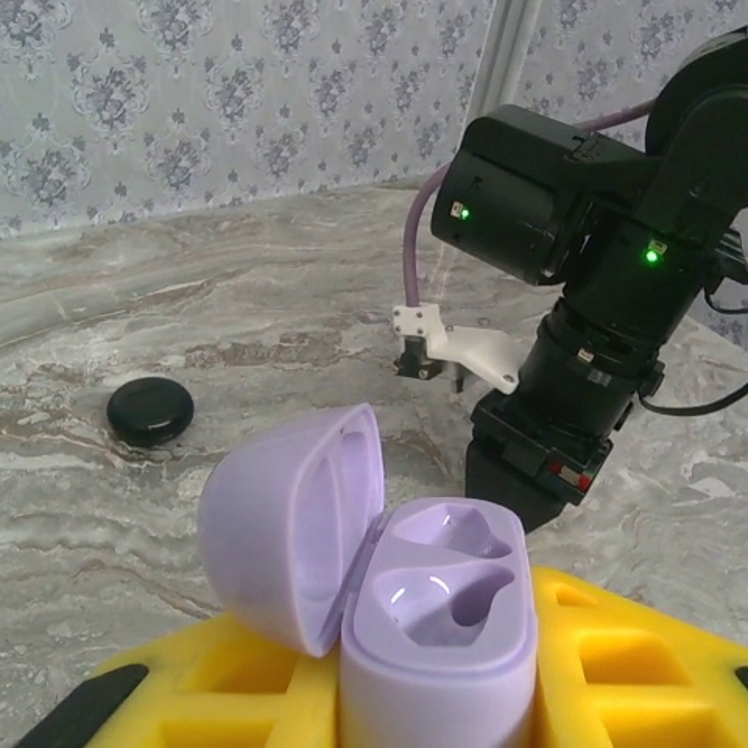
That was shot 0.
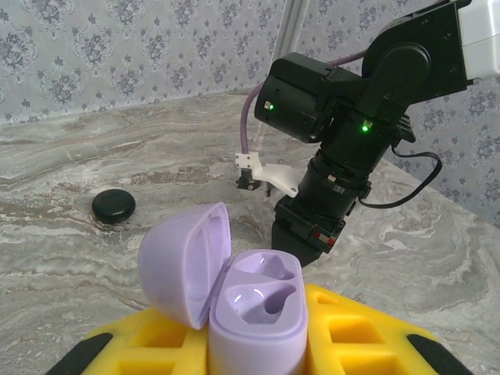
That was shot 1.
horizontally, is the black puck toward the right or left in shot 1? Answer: left
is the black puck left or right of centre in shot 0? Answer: left
